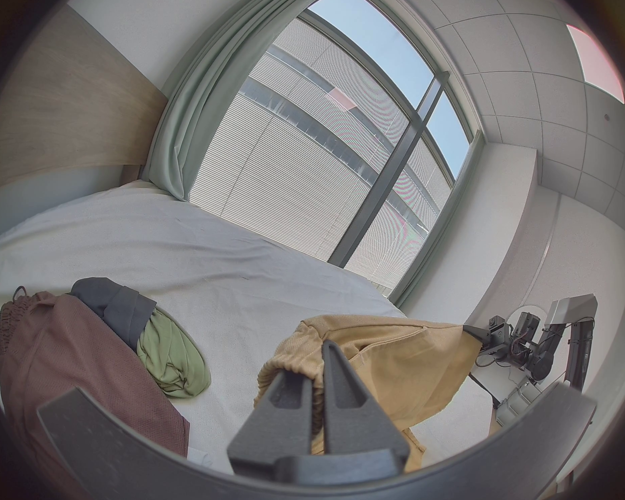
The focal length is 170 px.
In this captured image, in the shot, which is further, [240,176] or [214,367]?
[240,176]

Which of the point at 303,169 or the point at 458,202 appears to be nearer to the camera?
the point at 303,169

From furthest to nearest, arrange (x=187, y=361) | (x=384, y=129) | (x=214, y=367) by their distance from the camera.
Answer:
(x=384, y=129) > (x=214, y=367) > (x=187, y=361)

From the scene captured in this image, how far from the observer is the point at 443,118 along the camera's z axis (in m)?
1.355

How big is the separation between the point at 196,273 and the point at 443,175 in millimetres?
2454

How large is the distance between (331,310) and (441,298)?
169.3 cm

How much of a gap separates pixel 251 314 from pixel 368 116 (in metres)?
1.609

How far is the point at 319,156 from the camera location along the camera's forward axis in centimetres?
117.5

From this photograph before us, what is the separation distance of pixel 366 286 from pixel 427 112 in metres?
1.787

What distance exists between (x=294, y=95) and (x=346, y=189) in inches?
31.88

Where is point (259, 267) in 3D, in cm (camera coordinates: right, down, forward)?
(-21.4, 7.0, 68.4)

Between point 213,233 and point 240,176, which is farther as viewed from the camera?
point 240,176

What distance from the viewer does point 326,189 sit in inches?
51.58

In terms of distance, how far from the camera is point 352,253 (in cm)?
152.7

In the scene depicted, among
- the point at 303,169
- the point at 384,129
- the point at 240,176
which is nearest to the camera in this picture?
the point at 240,176

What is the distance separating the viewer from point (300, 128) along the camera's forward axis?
3.401 ft

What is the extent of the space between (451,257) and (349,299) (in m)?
1.613

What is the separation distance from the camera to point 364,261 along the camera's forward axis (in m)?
1.642

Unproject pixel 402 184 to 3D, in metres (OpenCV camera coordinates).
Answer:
(0.853, -0.619, 1.477)

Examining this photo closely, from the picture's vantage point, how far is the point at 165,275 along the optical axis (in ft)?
1.108

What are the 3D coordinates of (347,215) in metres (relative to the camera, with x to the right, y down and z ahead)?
(0.311, -0.309, 1.500)

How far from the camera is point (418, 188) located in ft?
5.167

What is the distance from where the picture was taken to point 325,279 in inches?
39.34
